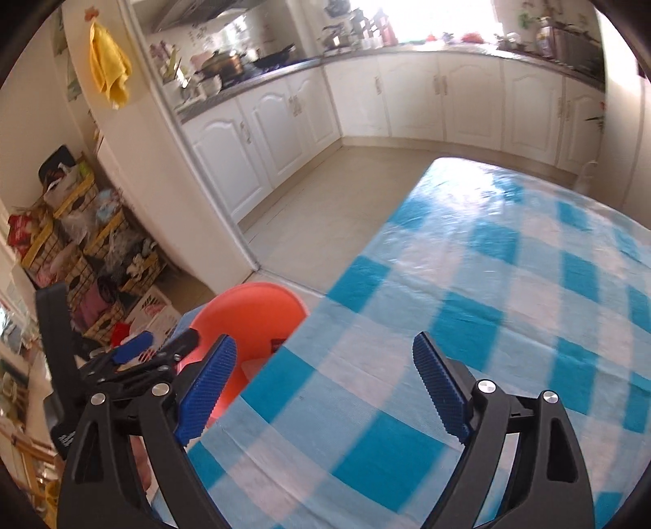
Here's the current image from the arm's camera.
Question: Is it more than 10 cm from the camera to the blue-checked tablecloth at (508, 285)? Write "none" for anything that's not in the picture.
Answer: yes

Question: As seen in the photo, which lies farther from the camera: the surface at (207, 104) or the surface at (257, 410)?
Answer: surface at (207, 104)

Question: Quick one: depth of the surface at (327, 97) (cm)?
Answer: 156

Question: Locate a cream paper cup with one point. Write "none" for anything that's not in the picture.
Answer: none

